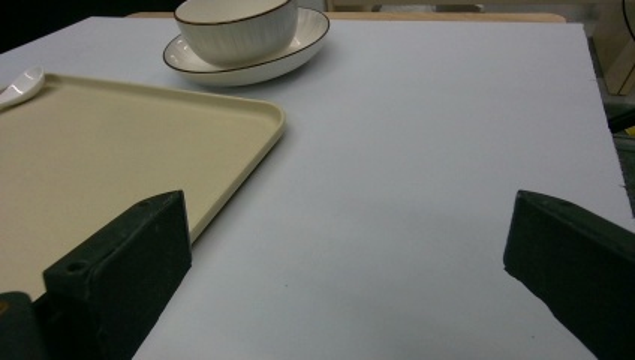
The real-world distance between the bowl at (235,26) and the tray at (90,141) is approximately 16.2 cm.
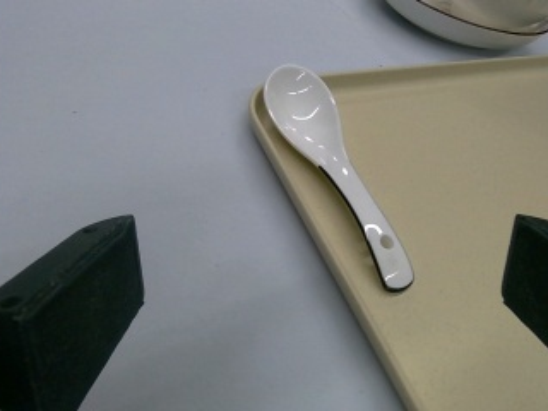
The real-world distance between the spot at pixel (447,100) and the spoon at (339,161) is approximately 13.5 cm.
